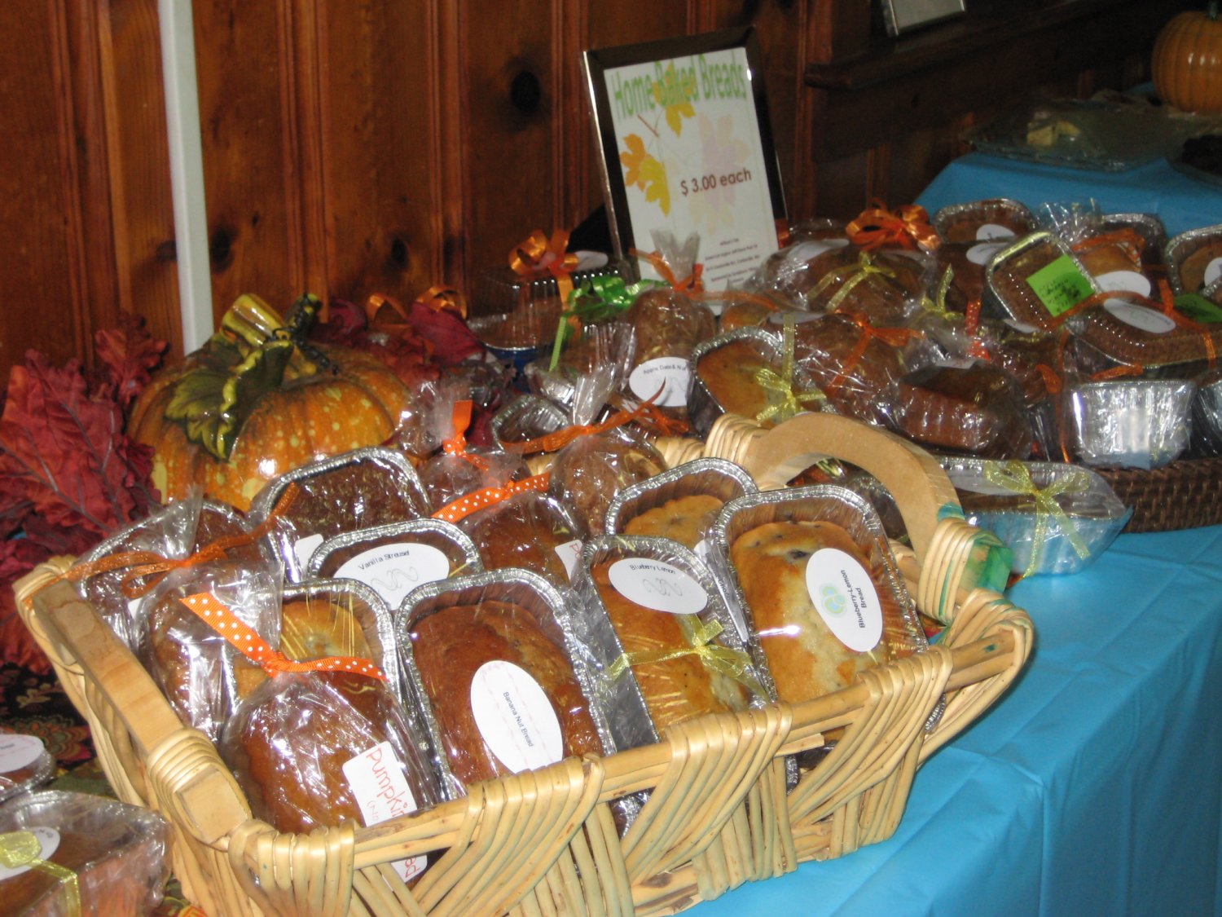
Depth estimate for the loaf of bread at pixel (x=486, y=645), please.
It's 86.8 cm away.

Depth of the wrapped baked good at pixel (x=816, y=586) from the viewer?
Its depth is about 93.3 cm.

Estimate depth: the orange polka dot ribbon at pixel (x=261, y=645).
Roughly 84.3 cm from the viewpoint.

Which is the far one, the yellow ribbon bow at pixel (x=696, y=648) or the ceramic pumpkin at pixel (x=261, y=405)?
Probably the ceramic pumpkin.

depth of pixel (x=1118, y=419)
Maybe 125.0 cm.

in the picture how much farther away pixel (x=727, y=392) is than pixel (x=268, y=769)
Pixel (x=727, y=392) sits 40.3 cm further back.

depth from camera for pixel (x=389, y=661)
85.7 cm or so.

